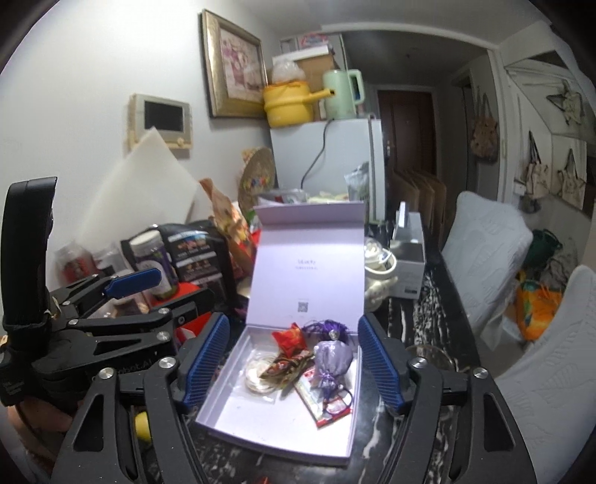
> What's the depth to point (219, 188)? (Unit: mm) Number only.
799
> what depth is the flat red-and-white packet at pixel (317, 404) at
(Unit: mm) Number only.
308
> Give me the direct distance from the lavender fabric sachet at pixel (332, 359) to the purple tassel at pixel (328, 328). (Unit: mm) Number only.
58
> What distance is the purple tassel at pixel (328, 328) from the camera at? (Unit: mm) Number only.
362
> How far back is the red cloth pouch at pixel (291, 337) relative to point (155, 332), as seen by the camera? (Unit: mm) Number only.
267
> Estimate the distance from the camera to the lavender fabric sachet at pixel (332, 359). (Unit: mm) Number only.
316
